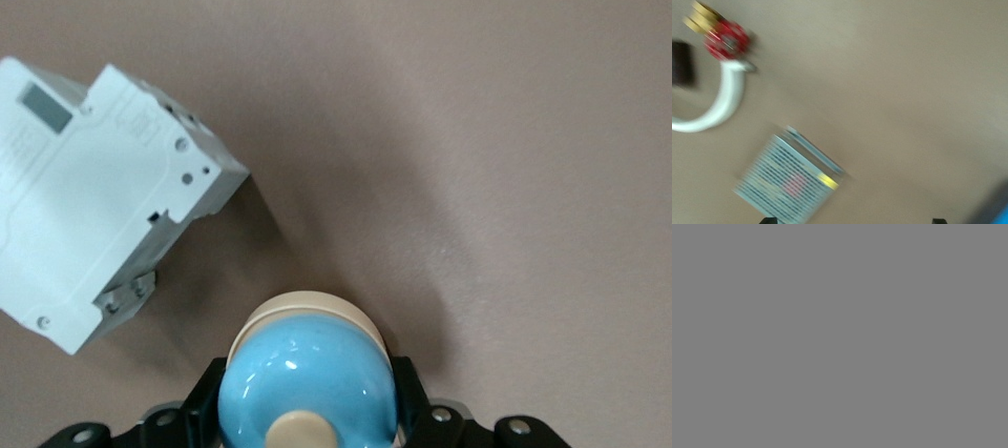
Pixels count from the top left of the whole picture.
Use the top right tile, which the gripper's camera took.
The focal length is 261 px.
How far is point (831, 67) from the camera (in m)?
0.352
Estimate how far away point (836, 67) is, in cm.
35.1
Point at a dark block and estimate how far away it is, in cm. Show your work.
Pixel: (675, 63)
Endpoints: (673, 39), (681, 86)
Size in pixels = sqrt((681 - 673)^2 + (86 - 39)^2) = 48 px
Physical size: about 6.2 cm
Distance from the camera = focal length * physical size / size in pixels = 261 * 6.2 / 48 = 33.7 cm
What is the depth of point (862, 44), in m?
0.342
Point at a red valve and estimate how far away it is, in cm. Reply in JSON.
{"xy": [726, 36], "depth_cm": 31.7}
